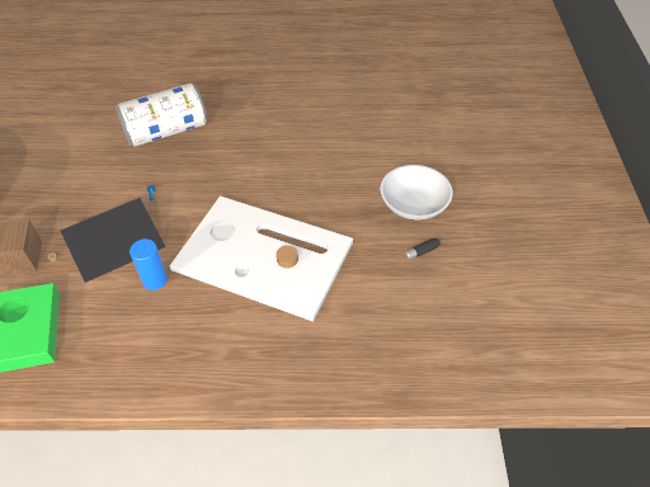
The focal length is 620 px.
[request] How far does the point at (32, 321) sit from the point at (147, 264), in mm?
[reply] 148mm
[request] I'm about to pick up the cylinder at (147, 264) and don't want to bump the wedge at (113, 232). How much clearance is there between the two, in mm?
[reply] 28mm
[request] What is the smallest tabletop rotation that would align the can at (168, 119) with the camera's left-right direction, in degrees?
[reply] 26°
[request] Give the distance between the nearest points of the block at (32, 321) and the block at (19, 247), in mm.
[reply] 42mm
